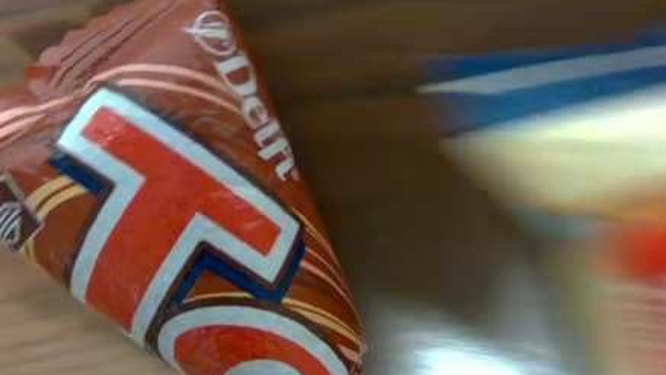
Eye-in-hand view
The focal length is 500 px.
Pick the farther one: point [482, 305] or point [243, 310].
Point [482, 305].

Pick the farther one: point [51, 17] or point [64, 145].
Point [51, 17].

what depth is point [343, 352] at
69 millimeters, roughly.

does the camera sit more than 62 millimeters from point [409, 63]
True or false?
true

Distance from camera to point [549, 17]: does it exceed 40 millimeters? True or false?
true

How far are point [409, 63] and point [343, 352] from each other?
It comes to 48 millimeters.

What's the distance between point [243, 310] and point [51, 17]?
65 millimeters or so.

I want to know how far point [549, 17] is from point [64, 145].
Roughly 76 millimeters.

